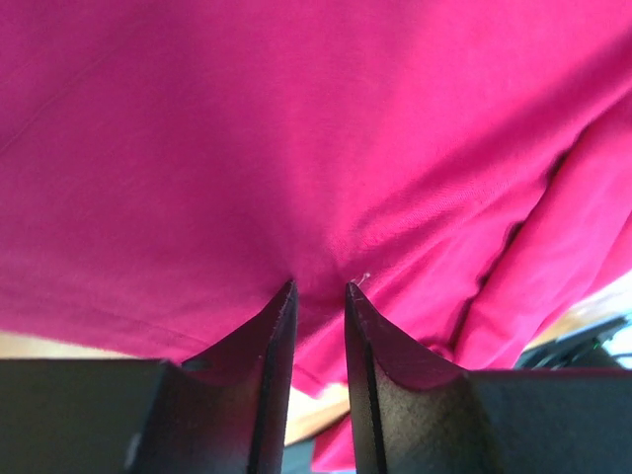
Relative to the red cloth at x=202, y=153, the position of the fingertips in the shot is lower.
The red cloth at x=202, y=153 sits 2.7 inches from the gripper's fingertips.
